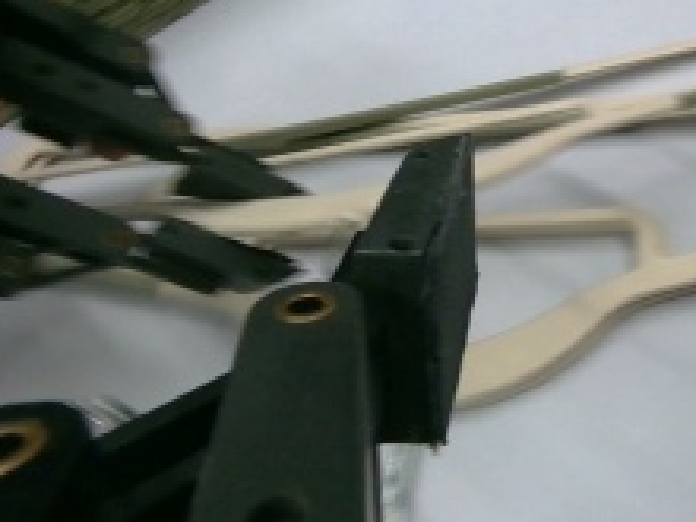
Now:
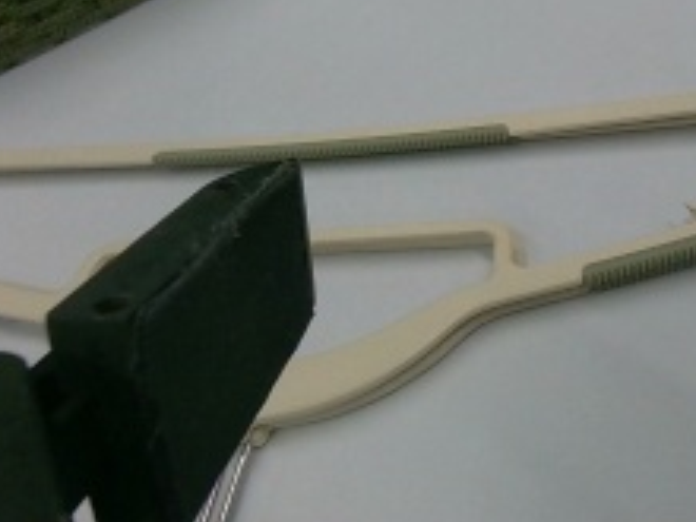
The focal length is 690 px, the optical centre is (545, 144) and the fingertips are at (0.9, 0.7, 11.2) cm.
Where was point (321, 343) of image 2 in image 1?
[485, 328]
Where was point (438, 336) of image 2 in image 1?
[592, 326]
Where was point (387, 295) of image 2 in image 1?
[535, 282]
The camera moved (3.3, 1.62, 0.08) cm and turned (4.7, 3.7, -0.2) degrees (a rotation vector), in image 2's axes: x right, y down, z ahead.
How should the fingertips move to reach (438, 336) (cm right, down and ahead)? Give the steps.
Same point in image 1: (592, 326)
Lens distortion: small
With the camera's turn undone = (592, 326) rotated by (-4.7, -3.7, 0.2) degrees = (547, 388)
Disparity in x = 547 − 438 = 109 px
Pixels from centre = 547 − 545 = 2 px
Depth = (focal length × move right − pixels from centre × move ahead) ÷ disparity = (690 × 3.3 − 2 × 0.08) ÷ 109 = (2277 − 0.16) ÷ 109 = 2276.84 ÷ 109 = 20.9 cm
Right of the camera = (x − centre x) × depth ÷ focal length = (438 − 545) × 20.9 ÷ 690 = -3.2 cm
Down from the camera = (y − centre y) × depth ÷ focal length = (336 − 144) × 20.9 ÷ 690 = 5.8 cm
Offset = (right, down, depth) − fingertips = (-3.2, 5.8, 20.9) − (0.9, 0.7, 11.2) = (-4.1, 5.1, 9.7) cm
Between the fingers? no
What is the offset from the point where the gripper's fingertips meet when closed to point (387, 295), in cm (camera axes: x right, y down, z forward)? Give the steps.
Same point in image 1: (535, 282)
Lens distortion: small
With the camera's turn undone = (535, 282) rotated by (-4.7, -3.7, 0.2) degrees = (489, 342)
Disparity in x = 489 − 387 = 102 px
Pixels from centre = 489 − 545 = -56 px
Depth = (focal length × move right − pixels from centre × move ahead) ÷ disparity = (690 × 3.3 − (-56) × 0.08) ÷ 102 = (2277 − (-4.48)) ÷ 102 = 2281.48 ÷ 102 = 22.4 cm
Right of the camera = (x − centre x) × depth ÷ focal length = (387 − 545) × 22.4 ÷ 690 = -5.1 cm
Down from the camera = (y − centre y) × depth ÷ focal length = (295 − 144) × 22.4 ÷ 690 = 4.9 cm
Offset = (right, down, depth) − fingertips = (-5.1, 4.9, 22.4) − (0.9, 0.7, 11.2) = (-6.0, 4.2, 11.2) cm
Between the fingers? no
